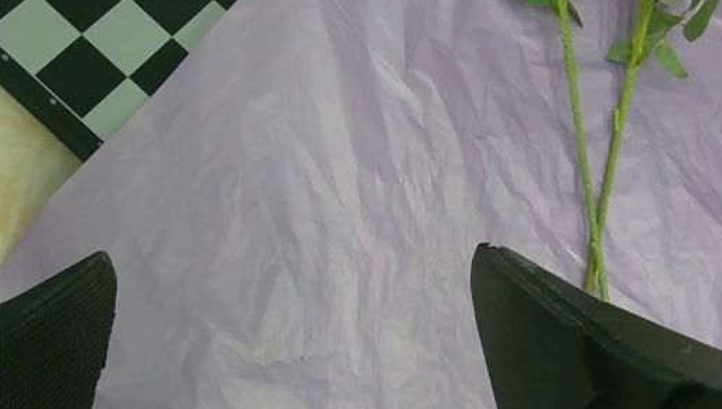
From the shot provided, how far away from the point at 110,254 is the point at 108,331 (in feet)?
0.644

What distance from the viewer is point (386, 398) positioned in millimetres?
364

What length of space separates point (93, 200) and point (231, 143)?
3.15 inches

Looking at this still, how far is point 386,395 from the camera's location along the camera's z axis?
1.196ft

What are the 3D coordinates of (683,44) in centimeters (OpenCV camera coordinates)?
(24.6, -12.3, 48.8)

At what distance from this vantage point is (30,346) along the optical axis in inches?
3.73

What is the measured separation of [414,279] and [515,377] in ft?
0.847

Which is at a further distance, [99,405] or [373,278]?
[373,278]

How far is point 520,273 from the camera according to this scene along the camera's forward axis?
12.8 cm

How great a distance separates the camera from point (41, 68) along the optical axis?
0.317 m

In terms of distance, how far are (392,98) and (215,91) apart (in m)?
0.110

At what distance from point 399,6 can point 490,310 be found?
289 mm

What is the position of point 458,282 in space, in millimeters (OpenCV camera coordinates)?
(60, 49, 395)

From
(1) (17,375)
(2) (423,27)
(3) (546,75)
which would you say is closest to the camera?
(1) (17,375)

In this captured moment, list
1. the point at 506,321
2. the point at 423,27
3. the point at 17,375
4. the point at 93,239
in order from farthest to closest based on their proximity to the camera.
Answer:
the point at 423,27
the point at 93,239
the point at 506,321
the point at 17,375

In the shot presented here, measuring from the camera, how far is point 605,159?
0.448 meters

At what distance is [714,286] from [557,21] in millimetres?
217

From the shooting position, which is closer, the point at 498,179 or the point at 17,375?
the point at 17,375

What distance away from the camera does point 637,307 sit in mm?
438

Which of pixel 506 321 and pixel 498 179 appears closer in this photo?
pixel 506 321

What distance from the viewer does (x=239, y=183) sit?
33.9cm

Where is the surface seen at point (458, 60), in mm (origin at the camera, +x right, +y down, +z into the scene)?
(64, -96, 412)

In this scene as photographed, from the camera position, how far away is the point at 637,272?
44.1 centimetres
